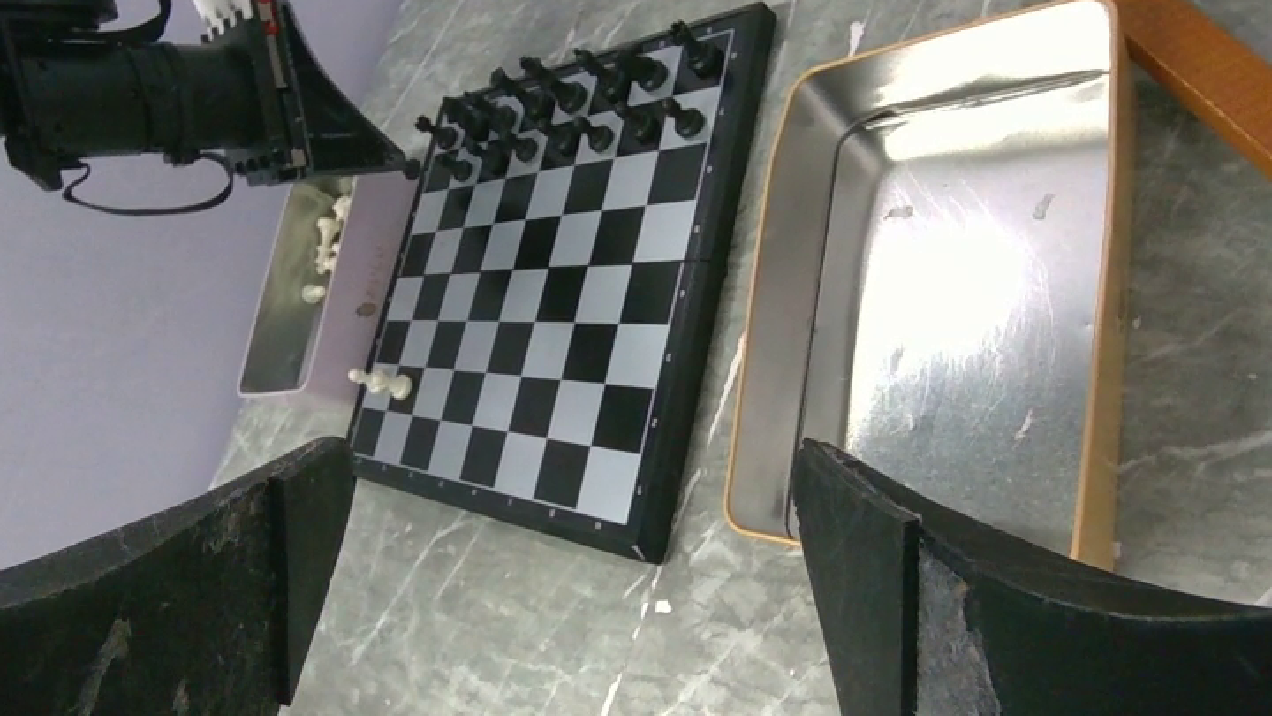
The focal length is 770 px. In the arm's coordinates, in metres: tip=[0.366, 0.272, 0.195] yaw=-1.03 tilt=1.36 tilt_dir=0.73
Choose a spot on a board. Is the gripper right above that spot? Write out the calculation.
Board: pixel (541, 338)
Spot straight below the gripper: (916, 572)
Gap right in the image ≈ -0.177 m
Gap up in the image ≈ 0.142 m
Image right, in the arm's axes = (cos(yaw), sin(yaw)) = (cos(-1.03), sin(-1.03)) = (0.515, -0.857)
Image up, in the arm's axes = (-sin(yaw), cos(yaw)) = (0.857, 0.515)
Move = gap right × image right + gap up × image up = -0.177 × (0.515, -0.857) + 0.142 × (0.857, 0.515) = (0.031, 0.225) m
Goal = tip + move = (0.366, 0.272) + (0.031, 0.225) = (0.397, 0.497) m
Distance to move = √(0.031² + 0.225²) = 0.227 m
Lined up (within 0.02 m)? 0.227 ≥ 0.02, so no
